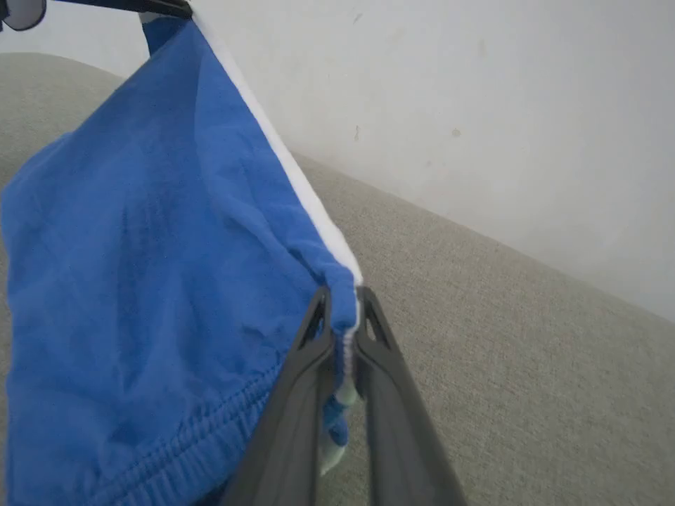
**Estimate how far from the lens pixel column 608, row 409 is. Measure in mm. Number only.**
197

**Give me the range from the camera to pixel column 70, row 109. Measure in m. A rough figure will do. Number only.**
0.35

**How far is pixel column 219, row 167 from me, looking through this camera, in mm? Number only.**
184

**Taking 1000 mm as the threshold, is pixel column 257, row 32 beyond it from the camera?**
no

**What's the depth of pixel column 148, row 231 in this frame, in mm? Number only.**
185

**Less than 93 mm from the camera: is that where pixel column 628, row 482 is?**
no

